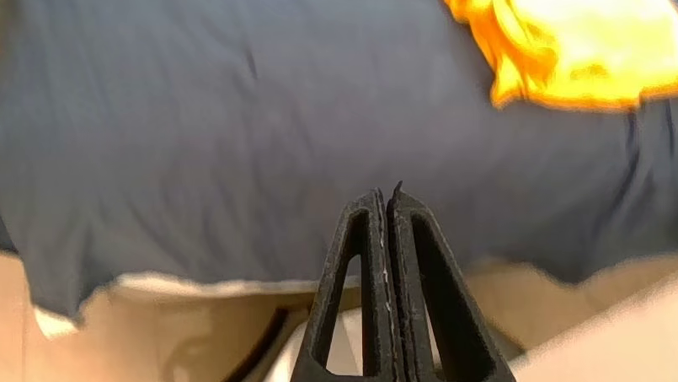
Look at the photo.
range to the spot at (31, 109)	43 centimetres
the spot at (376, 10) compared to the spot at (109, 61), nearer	the spot at (109, 61)
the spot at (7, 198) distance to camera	45 centimetres
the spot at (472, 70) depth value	55 centimetres
